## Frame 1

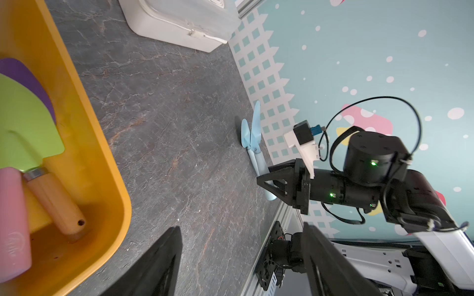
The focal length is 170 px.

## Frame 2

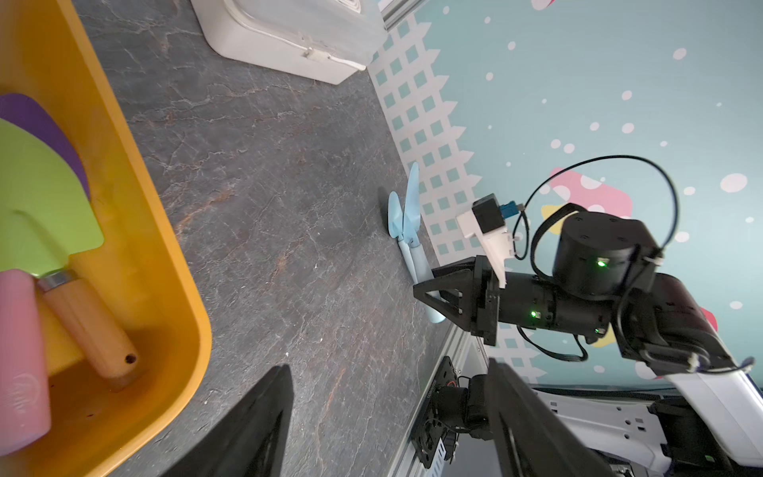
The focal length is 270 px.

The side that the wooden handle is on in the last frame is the left.
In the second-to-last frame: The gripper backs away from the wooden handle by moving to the right.
